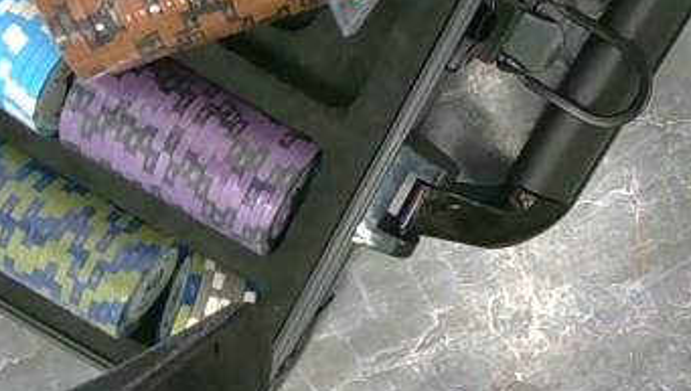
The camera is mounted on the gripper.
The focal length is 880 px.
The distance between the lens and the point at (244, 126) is 26.6 cm.
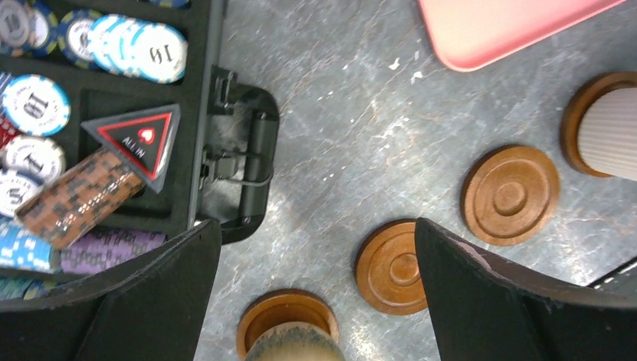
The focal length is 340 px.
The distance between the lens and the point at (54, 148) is 23.9 cm.
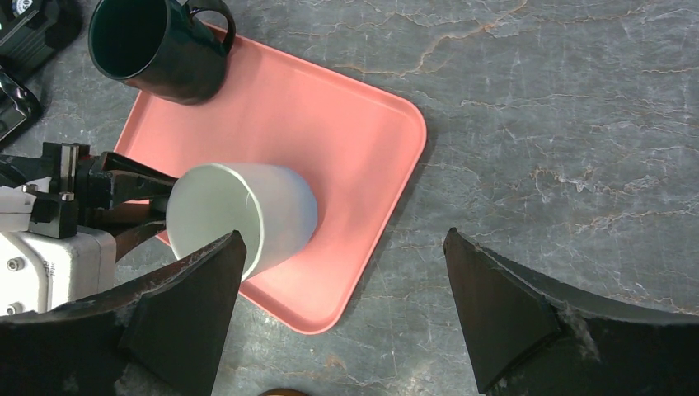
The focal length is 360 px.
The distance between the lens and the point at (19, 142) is 45.6 cm.
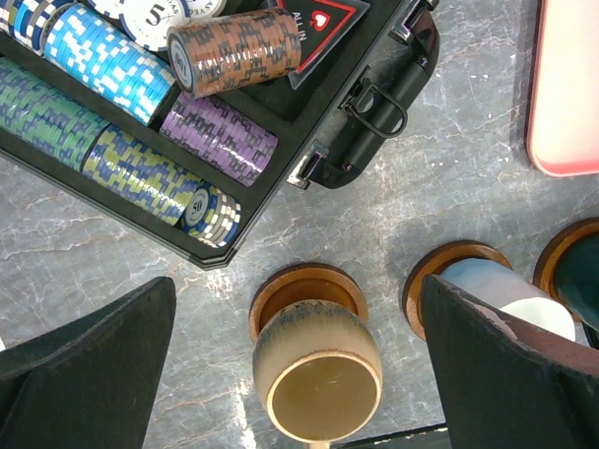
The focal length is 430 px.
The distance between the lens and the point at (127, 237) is 35.0 cm.
